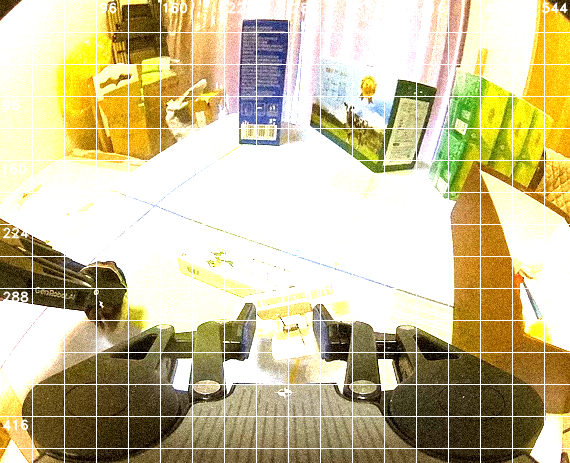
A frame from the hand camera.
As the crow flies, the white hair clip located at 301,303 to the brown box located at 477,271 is 23.0 centimetres.
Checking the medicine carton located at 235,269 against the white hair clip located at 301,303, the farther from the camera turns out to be the medicine carton.
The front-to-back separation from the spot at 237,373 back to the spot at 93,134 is 86.8 centimetres.
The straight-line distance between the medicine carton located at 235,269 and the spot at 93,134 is 143.7 centimetres.
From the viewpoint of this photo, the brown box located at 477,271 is 24.5 centimetres away.
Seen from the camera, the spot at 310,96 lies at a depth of 133.0 centimetres.
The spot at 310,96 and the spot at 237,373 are 147.8 centimetres apart.
